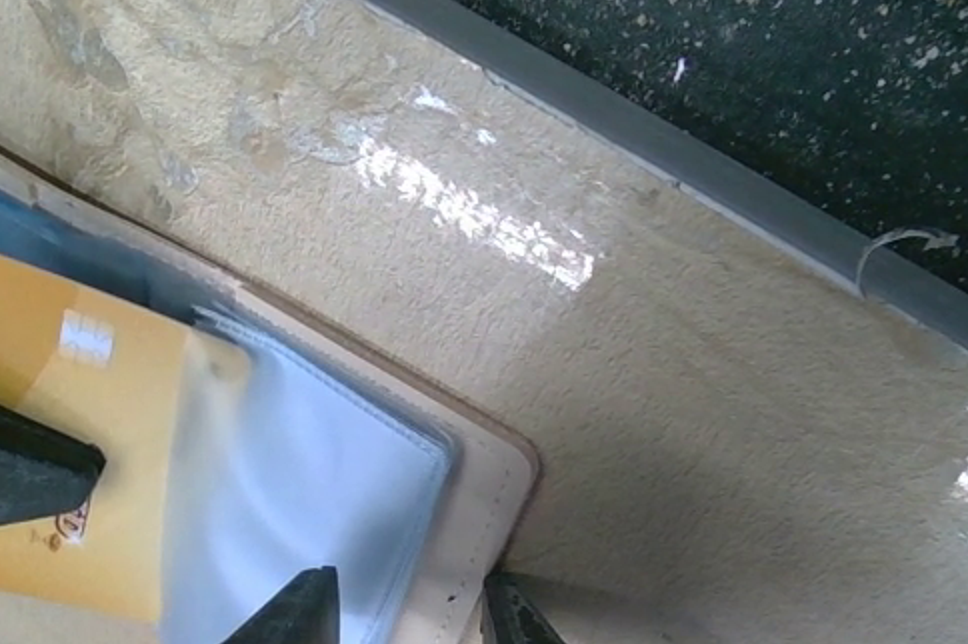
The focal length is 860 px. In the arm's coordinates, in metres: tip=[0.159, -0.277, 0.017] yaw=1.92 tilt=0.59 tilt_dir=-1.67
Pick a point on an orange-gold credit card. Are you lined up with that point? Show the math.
Orange-gold credit card: pixel (37, 343)
Spot straight below the gripper: (434, 562)
Gap right in the image ≈ -0.067 m
Gap up in the image ≈ 0.036 m
Image right, in the arm's axes = (cos(yaw), sin(yaw)) = (cos(1.92), sin(1.92)) = (-0.342, 0.940)
Image up, in the arm's axes = (-sin(yaw), cos(yaw)) = (-0.940, -0.342)
Move = gap right × image right + gap up × image up = -0.067 × (-0.342, 0.940) + 0.036 × (-0.940, -0.342) = (-0.011, -0.075) m
New position = tip + move = (0.159, -0.277) + (-0.011, -0.075) = (0.148, -0.352) m
Length of the move = √((-0.011)² + (-0.075)²) = 0.076 m
Lined up (within 0.02 m)? 0.076 ≥ 0.02, so no
